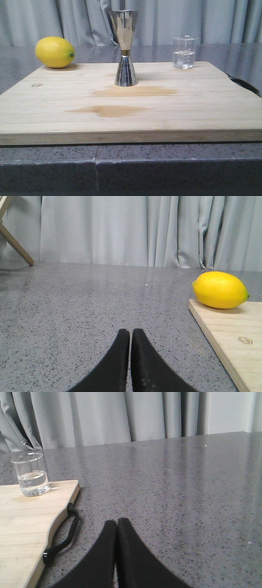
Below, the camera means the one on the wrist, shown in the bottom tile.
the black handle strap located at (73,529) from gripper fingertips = 168mm.
